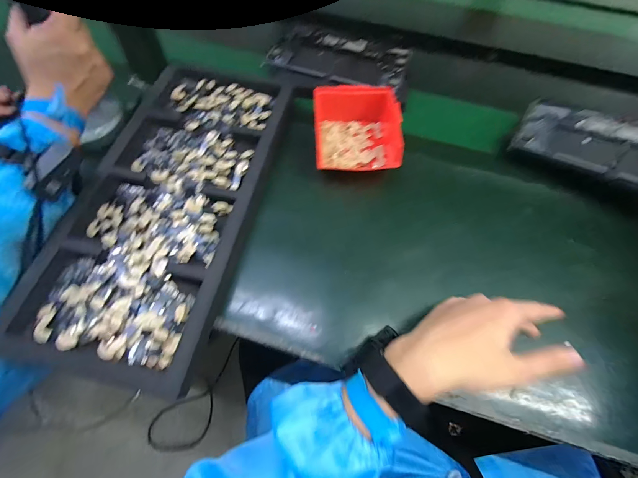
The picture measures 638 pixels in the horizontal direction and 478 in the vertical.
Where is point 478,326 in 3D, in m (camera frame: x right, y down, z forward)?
(0.137, 0.075, 0.249)

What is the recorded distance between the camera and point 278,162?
45.2 cm

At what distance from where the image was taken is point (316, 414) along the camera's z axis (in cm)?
23.9

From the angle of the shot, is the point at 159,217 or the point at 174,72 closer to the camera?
the point at 159,217

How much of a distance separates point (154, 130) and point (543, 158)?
2.003 ft

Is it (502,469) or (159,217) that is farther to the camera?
(502,469)

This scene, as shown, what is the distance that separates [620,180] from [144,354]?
65.6 centimetres

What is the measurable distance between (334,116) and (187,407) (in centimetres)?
97.3

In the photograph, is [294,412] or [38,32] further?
[38,32]

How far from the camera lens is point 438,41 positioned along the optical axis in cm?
63.6

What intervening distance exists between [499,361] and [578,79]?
0.683 meters

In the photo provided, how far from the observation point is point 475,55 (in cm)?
63.0

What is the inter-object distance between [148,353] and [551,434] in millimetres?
447

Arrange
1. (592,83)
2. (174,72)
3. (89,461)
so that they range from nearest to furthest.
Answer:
(174,72), (592,83), (89,461)

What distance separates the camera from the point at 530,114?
0.510 metres

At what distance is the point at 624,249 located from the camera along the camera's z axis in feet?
1.335

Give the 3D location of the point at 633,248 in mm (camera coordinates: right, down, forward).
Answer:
(436, 13, 402)

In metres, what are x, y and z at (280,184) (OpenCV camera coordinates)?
(-0.057, -0.083, 0.437)

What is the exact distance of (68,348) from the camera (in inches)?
12.42

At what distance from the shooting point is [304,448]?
0.730ft

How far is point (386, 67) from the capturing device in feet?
1.829

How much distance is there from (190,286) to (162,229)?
0.091 meters

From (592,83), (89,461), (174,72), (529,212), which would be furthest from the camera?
(89,461)
